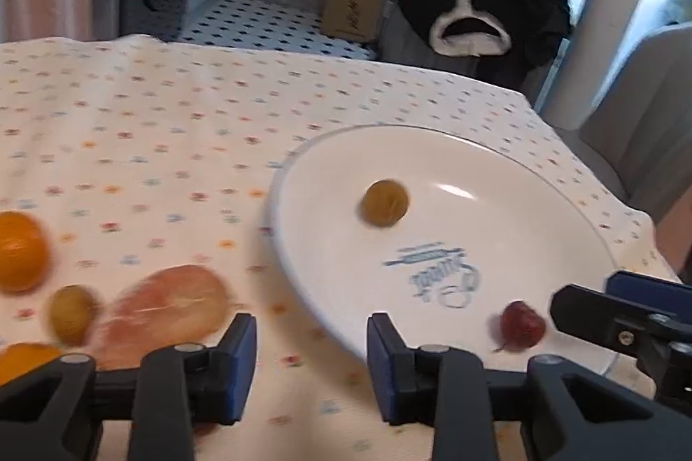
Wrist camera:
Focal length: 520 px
(1) is the small brown round fruit @ column 383, row 206 thinner than 6 centimeters across
Solution: Yep.
(2) How far back from the lens is the medium orange @ column 13, row 251? (in cm) A rough figure will do. Number only.
Solution: 21
